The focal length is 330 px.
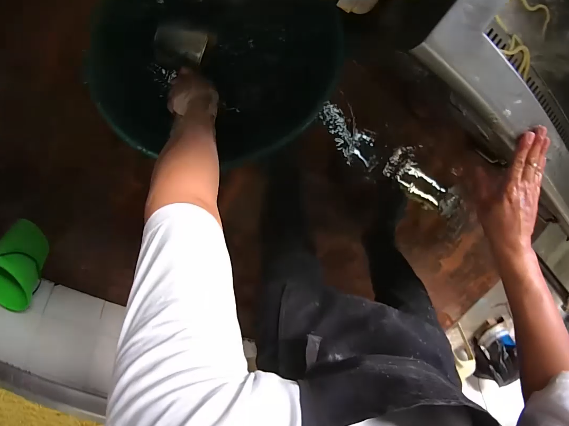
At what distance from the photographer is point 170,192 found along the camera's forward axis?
35.8 cm

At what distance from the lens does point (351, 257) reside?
4.716ft

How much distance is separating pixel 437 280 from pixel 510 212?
5.320 feet

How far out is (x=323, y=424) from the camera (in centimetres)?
19.3

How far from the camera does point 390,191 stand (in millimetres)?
1338

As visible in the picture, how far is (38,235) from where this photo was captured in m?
1.072

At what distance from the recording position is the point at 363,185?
58.62 inches

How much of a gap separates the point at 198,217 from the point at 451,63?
0.311 meters

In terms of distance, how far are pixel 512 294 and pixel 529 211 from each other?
0.381 feet

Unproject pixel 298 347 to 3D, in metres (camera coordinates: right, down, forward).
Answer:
(0.022, 0.241, 0.554)

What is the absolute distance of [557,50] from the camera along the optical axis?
0.322 meters

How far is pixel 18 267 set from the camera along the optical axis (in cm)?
91.1

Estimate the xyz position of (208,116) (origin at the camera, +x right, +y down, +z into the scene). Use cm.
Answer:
(-12.0, -15.1, 48.7)

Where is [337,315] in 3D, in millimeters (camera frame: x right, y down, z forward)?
(99, 198, 600)

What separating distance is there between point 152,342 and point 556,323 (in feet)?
1.501

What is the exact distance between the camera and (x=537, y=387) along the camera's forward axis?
265 mm
